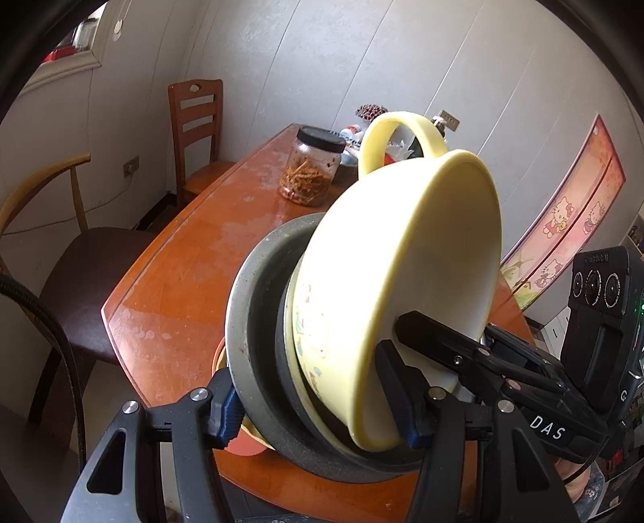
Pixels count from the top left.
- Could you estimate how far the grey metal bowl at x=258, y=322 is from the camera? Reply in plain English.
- Around 9.3 centimeters.
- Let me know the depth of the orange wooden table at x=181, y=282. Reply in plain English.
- Maybe 25.9 centimeters.
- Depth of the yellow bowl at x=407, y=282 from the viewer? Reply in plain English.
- It's 12.7 centimeters away.
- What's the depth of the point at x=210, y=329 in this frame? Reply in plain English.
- Somewhere near 23.5 centimeters.
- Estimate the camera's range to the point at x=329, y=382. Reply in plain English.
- The camera is 6.9 centimeters from the point at x=329, y=382.
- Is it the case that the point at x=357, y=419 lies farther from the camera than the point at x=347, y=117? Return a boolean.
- false
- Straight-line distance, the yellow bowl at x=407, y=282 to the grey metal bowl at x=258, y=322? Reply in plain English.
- My estimate is 8.0 centimeters.
